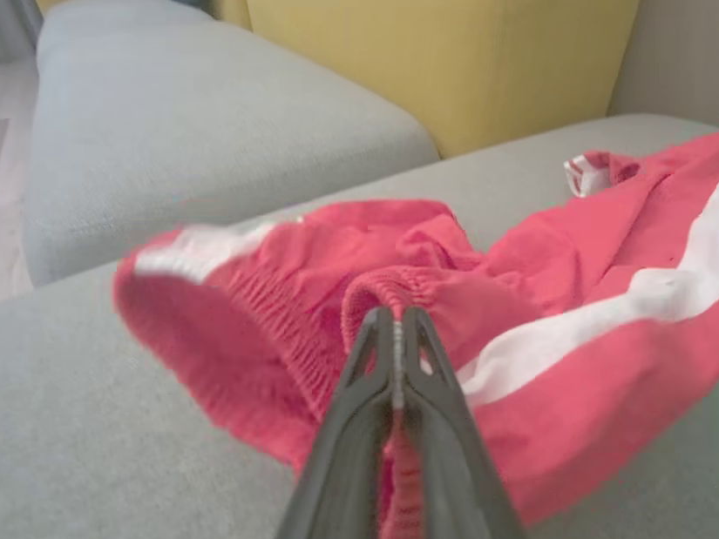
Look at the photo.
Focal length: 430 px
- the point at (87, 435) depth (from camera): 22cm
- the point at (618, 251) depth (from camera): 21cm
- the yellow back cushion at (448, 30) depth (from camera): 61cm
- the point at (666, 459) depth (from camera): 19cm
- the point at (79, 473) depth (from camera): 21cm
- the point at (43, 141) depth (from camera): 65cm
